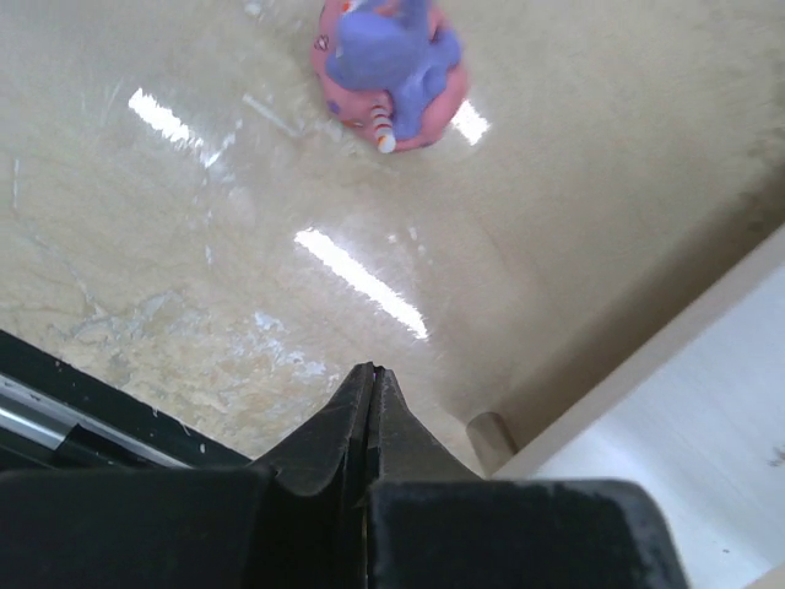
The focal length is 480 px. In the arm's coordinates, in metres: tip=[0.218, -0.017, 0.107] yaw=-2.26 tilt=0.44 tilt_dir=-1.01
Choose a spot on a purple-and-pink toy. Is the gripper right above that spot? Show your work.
Purple-and-pink toy: pixel (390, 68)
Where the gripper would land: (352, 265)
Offset right in the picture ~ 0.013 m
Offset up in the picture ~ 0.088 m
Picture right, in the arm's axes = (cos(yaw), sin(yaw)) = (cos(-2.26), sin(-2.26)) = (-0.636, -0.772)
Picture up, in the arm's axes = (-sin(yaw), cos(yaw)) = (0.772, -0.636)
Move = offset right * picture right + offset up * picture up = 0.013 * (-0.636, -0.772) + 0.088 * (0.772, -0.636) = (0.060, -0.066) m
Goal = tip + move = (0.218, -0.017) + (0.060, -0.066) = (0.278, -0.083) m
Distance to move = sqrt(0.060**2 + (-0.066)**2) = 0.089 m
Lined up (within 0.02 m)? 0.089 >= 0.02, so no
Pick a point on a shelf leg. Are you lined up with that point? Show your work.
Shelf leg: pixel (491, 436)
Where the gripper would land: (352, 265)
Offset right in the picture ~ 0.075 m
Offset up in the picture ~ -0.102 m
Picture right, in the arm's axes = (cos(yaw), sin(yaw)) = (cos(-2.26), sin(-2.26)) = (-0.636, -0.772)
Picture up, in the arm's axes = (-sin(yaw), cos(yaw)) = (0.772, -0.636)
Move = offset right * picture right + offset up * picture up = 0.075 * (-0.636, -0.772) + (-0.102) * (0.772, -0.636) = (-0.126, 0.007) m
Goal = tip + move = (0.218, -0.017) + (-0.126, 0.007) = (0.092, -0.010) m
Distance to move = sqrt((-0.126)**2 + 0.007**2) = 0.126 m
Lined up (within 0.02 m)? 0.126 >= 0.02, so no
